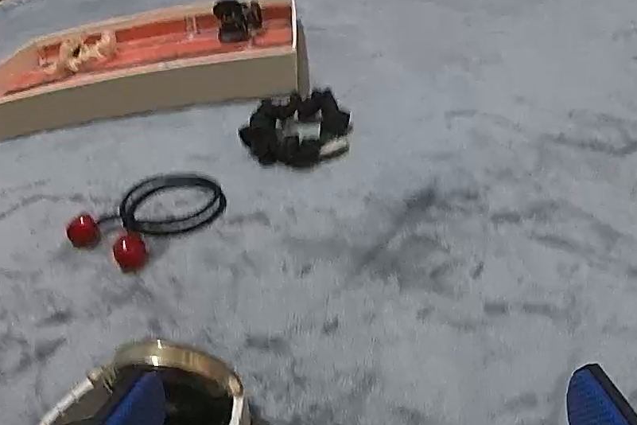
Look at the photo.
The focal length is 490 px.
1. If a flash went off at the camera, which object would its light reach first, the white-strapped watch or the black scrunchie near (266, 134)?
the white-strapped watch
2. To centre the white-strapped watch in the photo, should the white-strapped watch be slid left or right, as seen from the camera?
right
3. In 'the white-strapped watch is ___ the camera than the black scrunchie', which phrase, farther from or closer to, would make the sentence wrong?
farther from
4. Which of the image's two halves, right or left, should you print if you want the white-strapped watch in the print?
left
